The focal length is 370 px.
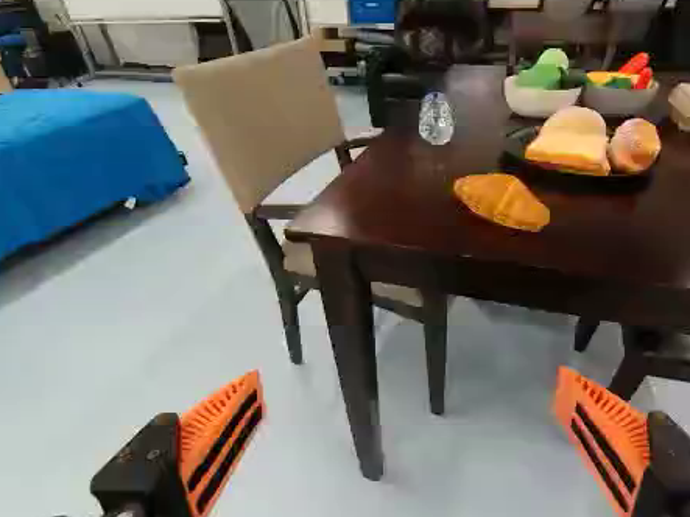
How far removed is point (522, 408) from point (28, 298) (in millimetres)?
1967

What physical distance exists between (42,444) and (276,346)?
67.9cm

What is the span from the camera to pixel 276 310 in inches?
58.26

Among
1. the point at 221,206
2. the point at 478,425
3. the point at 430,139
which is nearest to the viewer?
the point at 430,139

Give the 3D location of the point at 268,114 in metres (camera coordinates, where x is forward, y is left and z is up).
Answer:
(0.904, 0.165, 0.320)

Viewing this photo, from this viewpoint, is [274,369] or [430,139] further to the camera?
[274,369]

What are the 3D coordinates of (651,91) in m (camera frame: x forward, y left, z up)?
(0.694, -0.626, 0.348)

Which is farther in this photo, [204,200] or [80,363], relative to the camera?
[204,200]

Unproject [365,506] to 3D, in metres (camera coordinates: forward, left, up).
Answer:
(0.847, -0.045, -0.596)

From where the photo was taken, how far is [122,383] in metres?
1.291

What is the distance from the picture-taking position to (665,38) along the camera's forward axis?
2.554 m

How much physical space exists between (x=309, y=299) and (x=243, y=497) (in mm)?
724

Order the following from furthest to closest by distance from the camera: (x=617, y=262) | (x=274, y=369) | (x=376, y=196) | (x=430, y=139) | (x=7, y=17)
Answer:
(x=7, y=17) > (x=274, y=369) > (x=430, y=139) > (x=376, y=196) > (x=617, y=262)

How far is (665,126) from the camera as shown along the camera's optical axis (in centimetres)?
68.5

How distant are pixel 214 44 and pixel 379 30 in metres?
2.144

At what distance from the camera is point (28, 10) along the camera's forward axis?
205.27 inches

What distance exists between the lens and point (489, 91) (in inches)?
39.10

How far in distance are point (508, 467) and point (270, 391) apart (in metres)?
0.725

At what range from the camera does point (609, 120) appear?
740 mm

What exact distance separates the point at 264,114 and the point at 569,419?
882mm

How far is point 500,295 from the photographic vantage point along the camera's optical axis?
16.33 inches

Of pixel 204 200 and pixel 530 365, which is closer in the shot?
pixel 530 365

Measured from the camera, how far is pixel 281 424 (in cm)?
107.2
